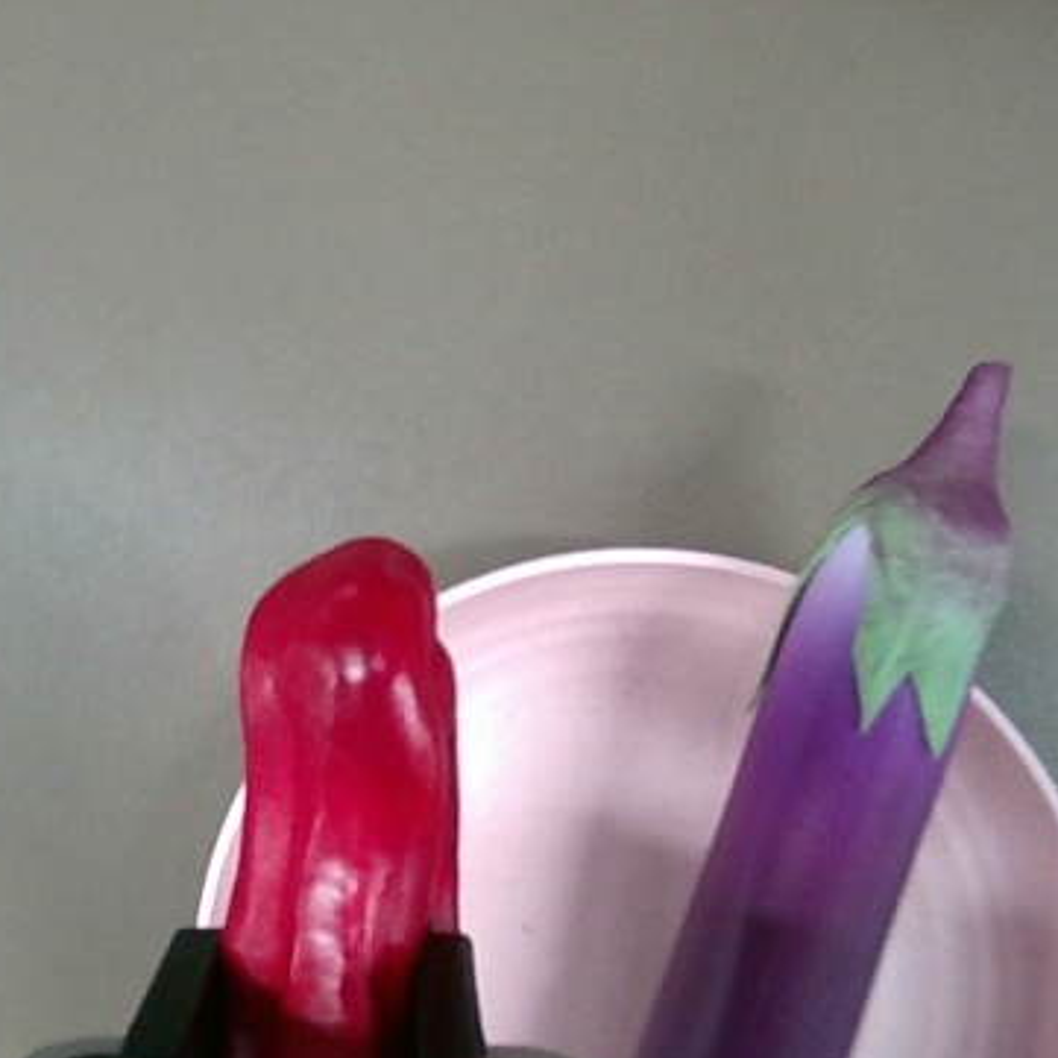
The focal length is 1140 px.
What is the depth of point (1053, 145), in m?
0.263
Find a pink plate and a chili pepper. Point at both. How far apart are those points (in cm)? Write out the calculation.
Pink plate: at (605, 666), depth ≈ 26.3 cm
Chili pepper: at (344, 886), depth ≈ 13.8 cm
Difference in the image plane ≈ 5.9 cm
Depth difference = 26.3 - 13.8 = 12.5 cm
Distance = √(difference in the image plane² + depth difference²) = √(5.9² + 12.5²) = 13.8 cm
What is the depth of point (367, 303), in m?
0.278
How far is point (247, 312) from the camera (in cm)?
28.1
